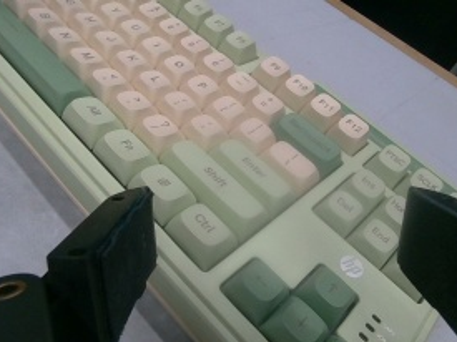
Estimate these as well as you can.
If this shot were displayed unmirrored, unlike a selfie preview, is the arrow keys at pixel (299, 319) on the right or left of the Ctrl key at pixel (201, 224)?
Right.
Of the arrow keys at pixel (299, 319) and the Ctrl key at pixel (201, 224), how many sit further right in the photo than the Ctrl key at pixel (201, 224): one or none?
One.
